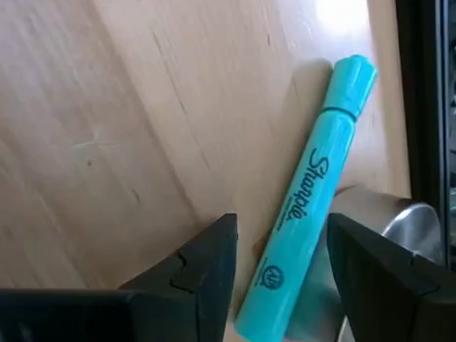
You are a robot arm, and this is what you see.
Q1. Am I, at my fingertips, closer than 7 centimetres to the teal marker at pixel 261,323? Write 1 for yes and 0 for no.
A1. 1

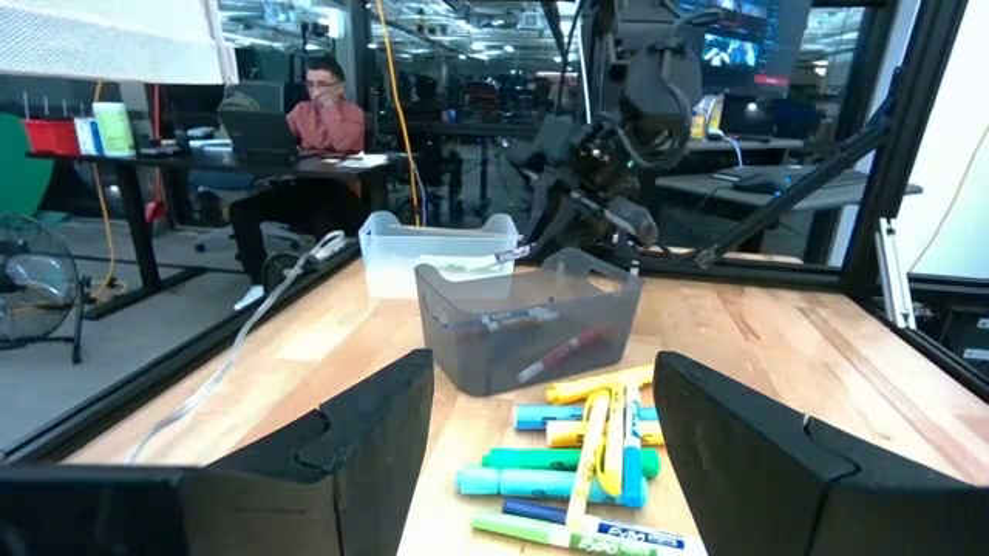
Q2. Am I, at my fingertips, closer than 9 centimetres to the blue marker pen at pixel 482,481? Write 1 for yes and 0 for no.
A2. 0

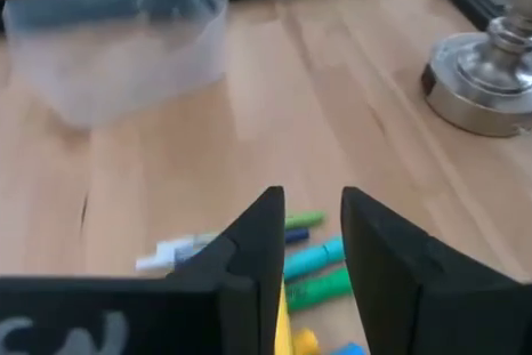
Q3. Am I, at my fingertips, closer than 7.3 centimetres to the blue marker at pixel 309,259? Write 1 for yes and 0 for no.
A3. 0

